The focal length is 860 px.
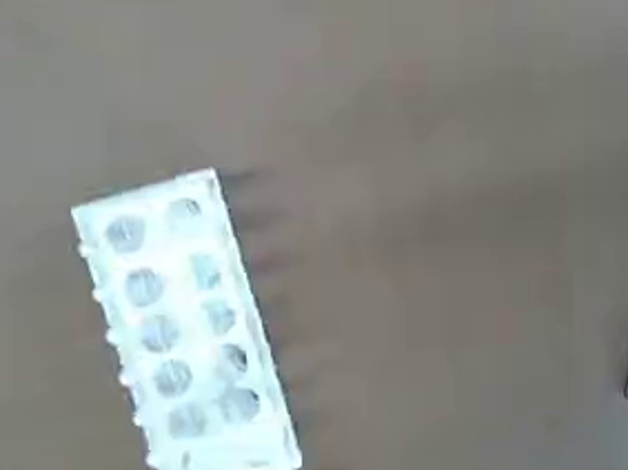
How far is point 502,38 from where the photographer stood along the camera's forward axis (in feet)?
1.914

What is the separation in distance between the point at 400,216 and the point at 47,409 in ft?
0.922

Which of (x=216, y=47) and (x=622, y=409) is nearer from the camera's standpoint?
(x=216, y=47)

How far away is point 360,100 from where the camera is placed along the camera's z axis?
1.919ft

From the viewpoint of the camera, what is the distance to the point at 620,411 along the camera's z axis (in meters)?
0.631

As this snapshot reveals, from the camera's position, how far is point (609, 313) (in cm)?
61.8

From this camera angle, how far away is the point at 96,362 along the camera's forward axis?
1.979ft

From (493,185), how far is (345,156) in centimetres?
10.6

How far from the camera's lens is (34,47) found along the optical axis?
56.8 centimetres

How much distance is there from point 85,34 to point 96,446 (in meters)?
0.286

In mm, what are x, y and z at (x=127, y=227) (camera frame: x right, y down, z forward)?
(-108, -5, 502)

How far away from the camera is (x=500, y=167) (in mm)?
597

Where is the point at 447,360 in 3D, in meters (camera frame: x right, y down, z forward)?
(0.095, 0.089, 0.617)

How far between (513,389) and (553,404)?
0.107ft

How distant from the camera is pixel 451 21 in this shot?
580 millimetres

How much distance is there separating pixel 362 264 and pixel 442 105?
0.123 metres

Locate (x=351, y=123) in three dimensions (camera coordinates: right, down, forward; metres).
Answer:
(0.026, -0.077, 0.587)

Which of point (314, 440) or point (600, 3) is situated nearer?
point (600, 3)

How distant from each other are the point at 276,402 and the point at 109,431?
120 millimetres

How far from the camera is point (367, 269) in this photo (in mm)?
603

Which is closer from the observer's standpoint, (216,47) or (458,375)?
(216,47)
